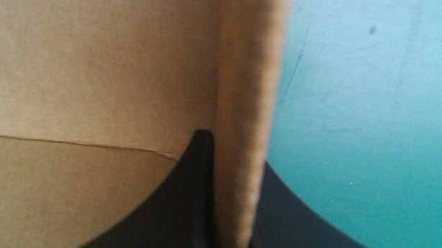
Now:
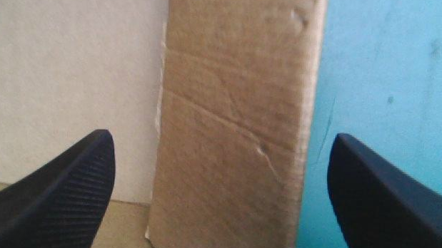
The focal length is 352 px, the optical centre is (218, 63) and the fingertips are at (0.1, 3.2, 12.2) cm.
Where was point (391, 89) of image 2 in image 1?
[374, 17]
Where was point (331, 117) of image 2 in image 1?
[302, 52]
